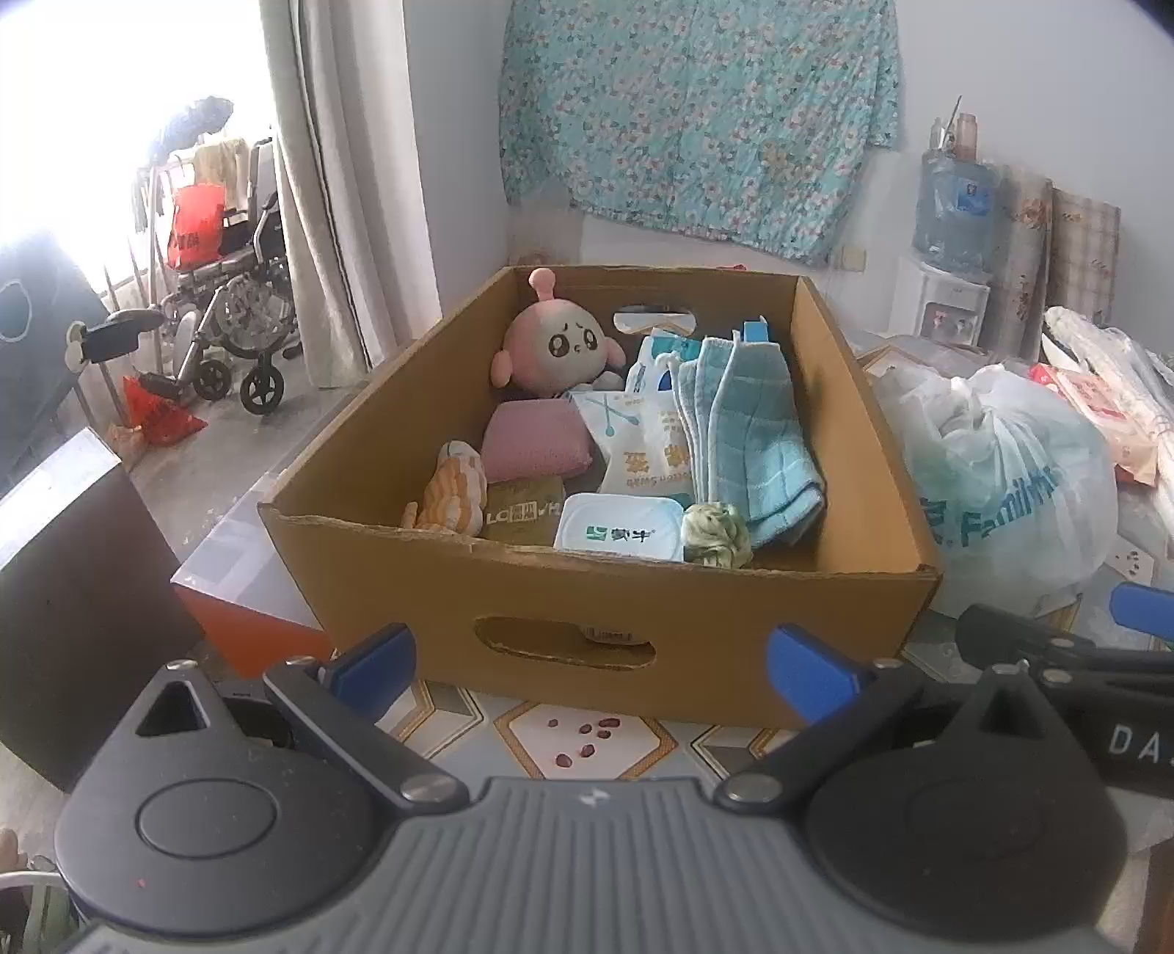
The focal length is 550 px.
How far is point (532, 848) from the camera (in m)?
0.052
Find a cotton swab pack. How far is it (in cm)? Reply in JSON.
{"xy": [646, 448], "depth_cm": 36.5}
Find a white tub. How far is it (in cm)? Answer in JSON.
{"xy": [621, 530], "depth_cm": 27.8}
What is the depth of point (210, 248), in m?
1.453
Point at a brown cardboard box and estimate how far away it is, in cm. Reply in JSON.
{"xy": [610, 617], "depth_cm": 21.1}
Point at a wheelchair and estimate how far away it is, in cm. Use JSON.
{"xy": [228, 323], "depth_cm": 140.7}
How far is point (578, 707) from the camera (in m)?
0.265
